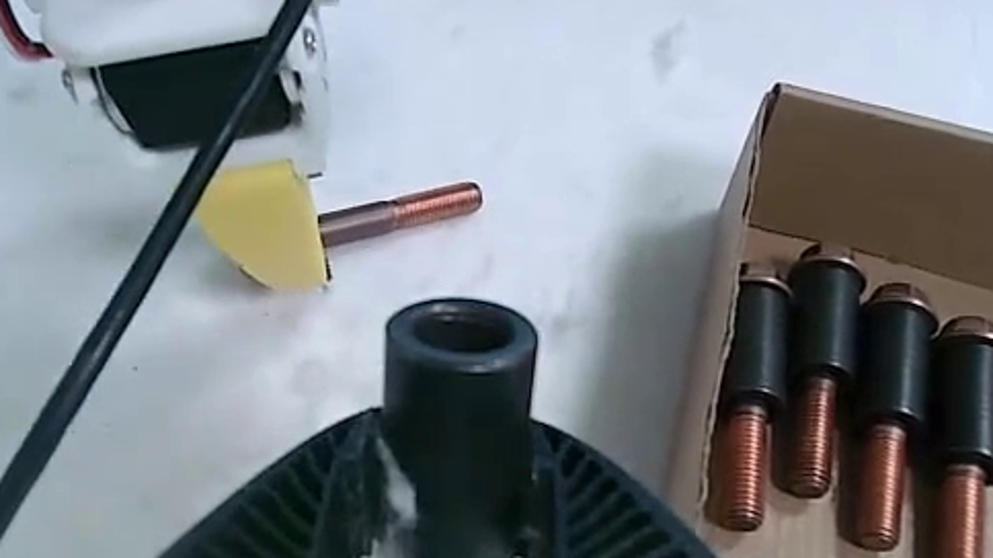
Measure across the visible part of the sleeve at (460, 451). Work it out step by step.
True size ≈ 1.9 cm
Opposite edges: (385, 449), (531, 453)
Size in the image = sqrt((531 - 385)^2 + (453 - 449)^2) = 146 px
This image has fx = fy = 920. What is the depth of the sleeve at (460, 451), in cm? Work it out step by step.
Depth = focal length * true size / size in the image = 920 * 1.9 / 146 = 12.0 cm
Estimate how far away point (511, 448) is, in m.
0.12
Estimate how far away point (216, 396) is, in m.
0.23
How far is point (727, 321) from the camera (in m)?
0.20
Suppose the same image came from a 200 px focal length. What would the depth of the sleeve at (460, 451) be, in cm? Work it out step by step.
Depth = focal length * true size / size in the image = 200 * 1.9 / 146 = 2.6 cm
